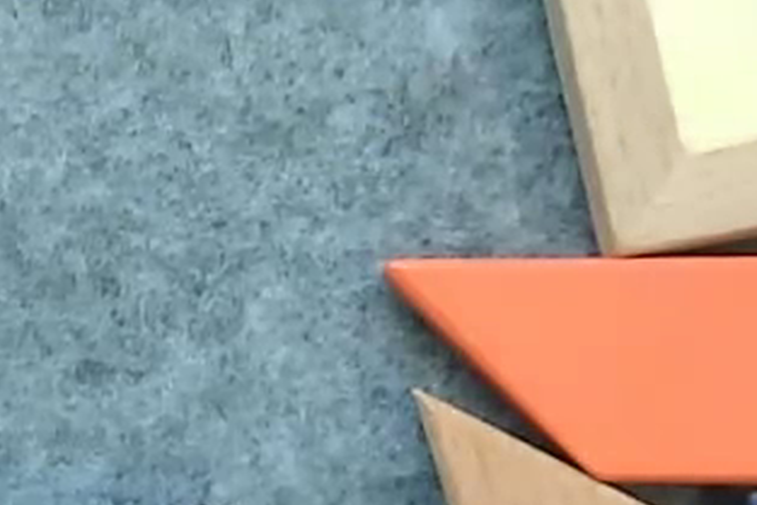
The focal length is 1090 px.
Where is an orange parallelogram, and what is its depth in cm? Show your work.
Position in the image: (707, 370)
Edges: (713, 481), (716, 256)
Apparent span = √((716 − 713)² + (481 − 256)²) = 225 px
Actual span ≈ 2.5 cm
Depth = focal length × actual span / apparent span = 1090 × 2.5 / 225 = 12.1 cm
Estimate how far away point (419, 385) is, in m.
0.133
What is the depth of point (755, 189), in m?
0.121
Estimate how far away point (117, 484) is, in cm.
13.6
